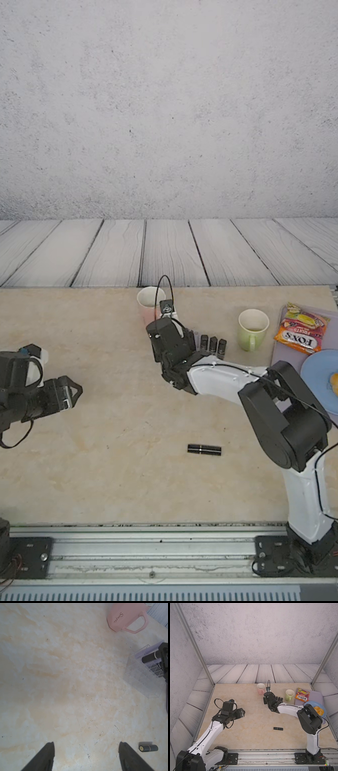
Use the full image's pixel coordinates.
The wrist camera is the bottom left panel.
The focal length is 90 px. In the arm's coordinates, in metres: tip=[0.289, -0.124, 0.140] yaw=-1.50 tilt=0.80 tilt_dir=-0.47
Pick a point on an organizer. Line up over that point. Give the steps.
Organizer: pixel (140, 677)
Where the gripper would land: (56, 726)
Offset right in the image ≈ 0.304 m
Offset up in the image ≈ 0.148 m
Image right, in the arm's axes = (cos(yaw), sin(yaw)) = (cos(-1.50), sin(-1.50)) = (0.071, -0.997)
Image up, in the arm's axes = (-sin(yaw), cos(yaw)) = (0.997, 0.071)
Move = offset right · image right + offset up · image up = 0.304 · (0.071, -0.997) + 0.148 · (0.997, 0.071) = (0.169, -0.293) m
New position = tip + move = (0.289, -0.124) + (0.169, -0.293) = (0.458, -0.417) m
Distance to move = √(0.169² + (-0.293)²) = 0.338 m
Lined up to begin with (within 0.02 m)? 0.338 ≥ 0.02, so no
